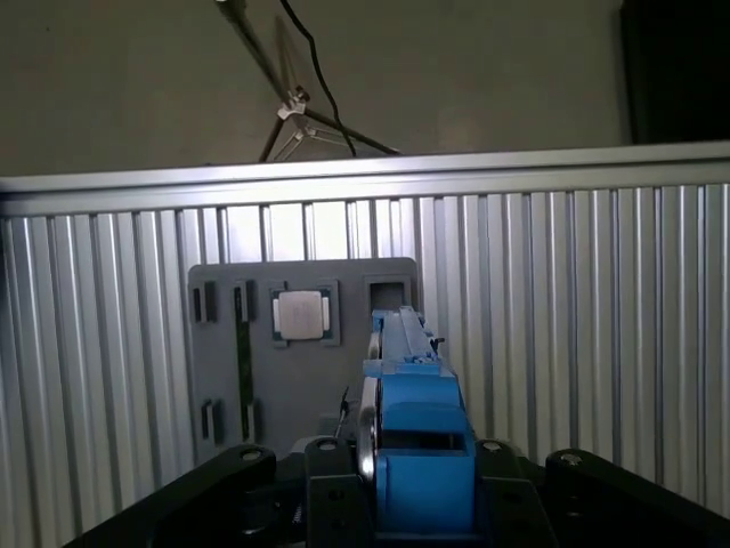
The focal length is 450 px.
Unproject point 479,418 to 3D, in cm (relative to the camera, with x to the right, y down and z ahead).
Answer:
(10.6, 12.6, 41.3)

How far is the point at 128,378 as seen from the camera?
0.42m

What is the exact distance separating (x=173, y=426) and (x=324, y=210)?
0.801 feet

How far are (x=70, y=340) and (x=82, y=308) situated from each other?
0.03 meters

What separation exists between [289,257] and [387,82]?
0.95 metres

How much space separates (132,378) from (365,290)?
0.764 feet

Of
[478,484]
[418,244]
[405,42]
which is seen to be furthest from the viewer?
[405,42]

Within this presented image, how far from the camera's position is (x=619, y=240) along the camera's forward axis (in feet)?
1.33

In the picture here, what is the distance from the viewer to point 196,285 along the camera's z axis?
0.38 m

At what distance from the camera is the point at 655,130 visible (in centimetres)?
110.6

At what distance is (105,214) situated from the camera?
1.342ft

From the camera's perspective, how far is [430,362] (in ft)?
0.44

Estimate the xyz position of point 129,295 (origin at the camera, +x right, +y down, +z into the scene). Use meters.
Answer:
(-0.216, 0.013, 0.413)

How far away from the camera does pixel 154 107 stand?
121.6cm

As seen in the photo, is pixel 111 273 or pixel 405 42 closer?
pixel 111 273

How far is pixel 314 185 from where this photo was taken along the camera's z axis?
40.7 centimetres

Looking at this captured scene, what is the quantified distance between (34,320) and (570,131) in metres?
1.24

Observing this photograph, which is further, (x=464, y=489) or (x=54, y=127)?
(x=54, y=127)

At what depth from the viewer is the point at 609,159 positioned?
40.1 centimetres

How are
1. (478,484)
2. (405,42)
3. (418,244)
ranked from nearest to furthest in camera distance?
(478,484)
(418,244)
(405,42)

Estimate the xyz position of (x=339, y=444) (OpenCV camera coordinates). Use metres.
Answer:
(-0.006, 0.040, 0.111)

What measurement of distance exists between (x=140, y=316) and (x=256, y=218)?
141mm

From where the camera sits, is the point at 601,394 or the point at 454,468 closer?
the point at 454,468
